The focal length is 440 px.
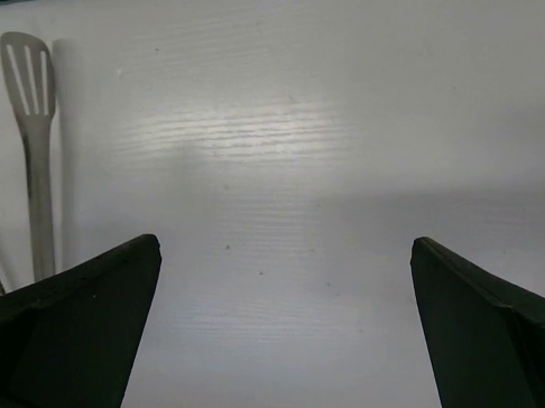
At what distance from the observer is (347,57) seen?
0.27 m

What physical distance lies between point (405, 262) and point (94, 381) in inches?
8.19

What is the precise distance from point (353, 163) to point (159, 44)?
152 mm

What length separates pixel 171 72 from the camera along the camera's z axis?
297mm

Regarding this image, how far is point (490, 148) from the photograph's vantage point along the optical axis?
0.821 feet

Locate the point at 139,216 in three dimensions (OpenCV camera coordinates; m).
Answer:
(-0.094, 0.009, 0.320)

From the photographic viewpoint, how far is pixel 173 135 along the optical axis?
30.4 centimetres

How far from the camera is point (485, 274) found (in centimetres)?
10.6

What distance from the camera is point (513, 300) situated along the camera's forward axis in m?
0.09

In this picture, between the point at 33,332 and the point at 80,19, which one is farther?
the point at 80,19

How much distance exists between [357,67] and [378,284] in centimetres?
13.7

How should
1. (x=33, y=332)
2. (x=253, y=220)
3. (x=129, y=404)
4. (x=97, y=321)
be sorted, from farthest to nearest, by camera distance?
(x=129, y=404)
(x=253, y=220)
(x=97, y=321)
(x=33, y=332)

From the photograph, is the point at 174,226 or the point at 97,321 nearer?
the point at 97,321

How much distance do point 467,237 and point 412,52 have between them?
0.12m

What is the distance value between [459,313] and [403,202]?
171mm

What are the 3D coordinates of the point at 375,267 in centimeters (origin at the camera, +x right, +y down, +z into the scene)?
(6.6, 4.0, 27.9)

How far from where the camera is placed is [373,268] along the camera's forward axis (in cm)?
28.0

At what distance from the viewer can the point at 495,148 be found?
250mm

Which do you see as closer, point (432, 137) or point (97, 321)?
point (97, 321)

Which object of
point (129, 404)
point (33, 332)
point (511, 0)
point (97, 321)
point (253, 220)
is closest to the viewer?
point (33, 332)

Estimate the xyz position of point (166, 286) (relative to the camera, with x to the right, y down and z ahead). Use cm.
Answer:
(-7.6, 5.9, 32.2)

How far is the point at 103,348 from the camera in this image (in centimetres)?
11.3

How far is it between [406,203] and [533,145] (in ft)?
0.26
